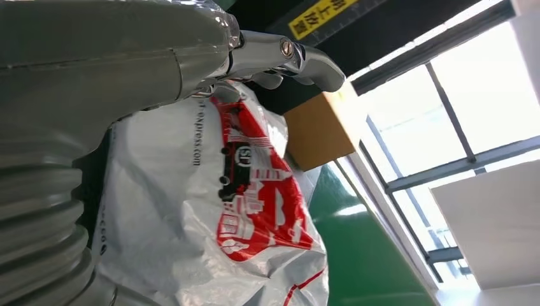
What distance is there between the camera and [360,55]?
26.9 centimetres

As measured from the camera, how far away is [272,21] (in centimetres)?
28.6

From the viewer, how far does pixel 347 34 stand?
0.866 feet

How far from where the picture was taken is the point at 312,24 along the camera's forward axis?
27.2 cm

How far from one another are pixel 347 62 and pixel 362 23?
0.037m

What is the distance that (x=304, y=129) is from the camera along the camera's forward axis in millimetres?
401

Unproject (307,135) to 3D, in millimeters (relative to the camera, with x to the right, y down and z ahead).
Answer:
(53, -30, 405)

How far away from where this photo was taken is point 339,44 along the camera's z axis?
0.271 meters

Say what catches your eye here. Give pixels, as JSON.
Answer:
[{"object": "package", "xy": [210, 210]}]

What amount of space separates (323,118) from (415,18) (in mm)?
173

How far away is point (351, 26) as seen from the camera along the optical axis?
10.21 inches

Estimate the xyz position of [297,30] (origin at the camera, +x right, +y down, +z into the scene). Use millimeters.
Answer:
(27, -128, 280)

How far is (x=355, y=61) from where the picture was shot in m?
0.274
